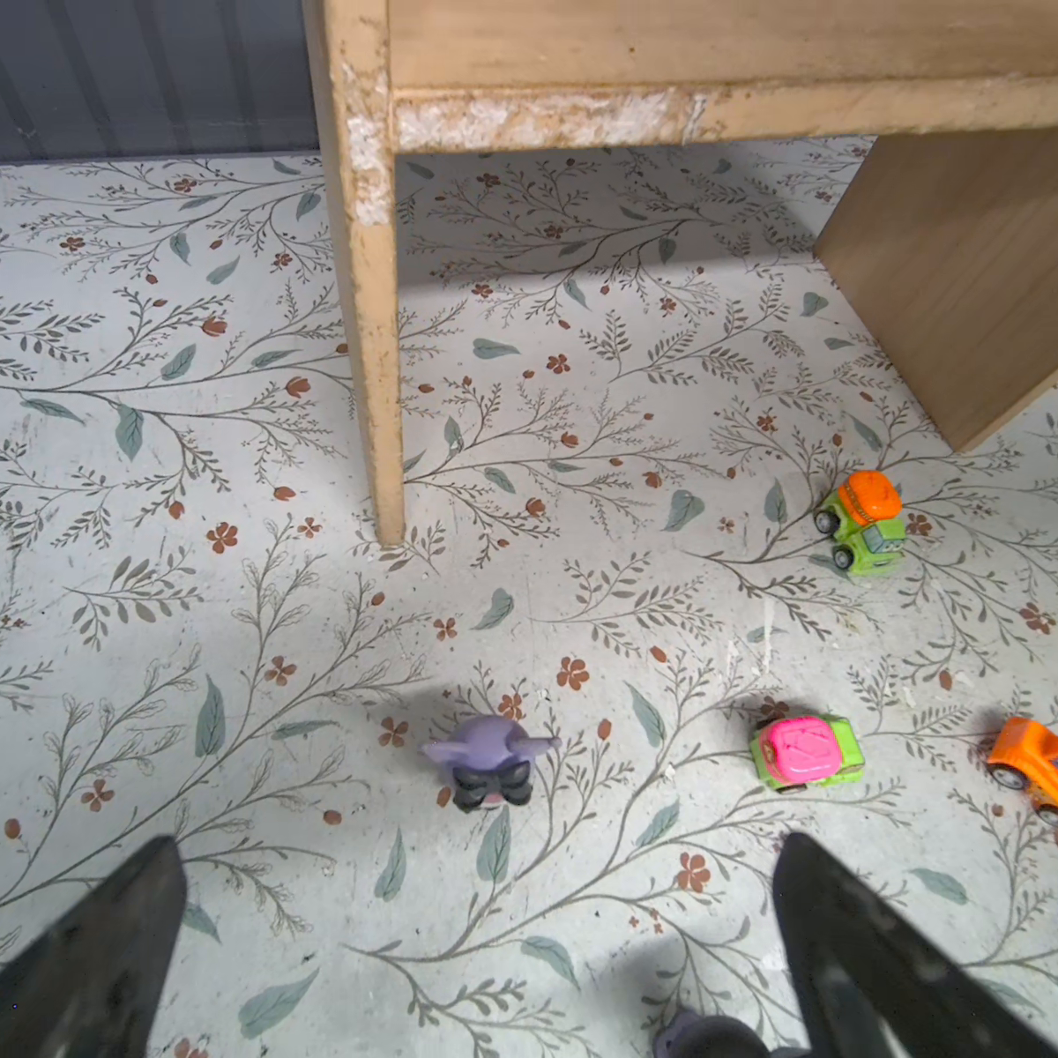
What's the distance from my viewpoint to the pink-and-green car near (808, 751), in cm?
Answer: 26cm
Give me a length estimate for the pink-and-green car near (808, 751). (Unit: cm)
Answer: 5cm
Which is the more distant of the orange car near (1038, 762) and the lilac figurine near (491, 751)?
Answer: the orange car
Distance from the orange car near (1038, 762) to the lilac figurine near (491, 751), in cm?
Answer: 26cm
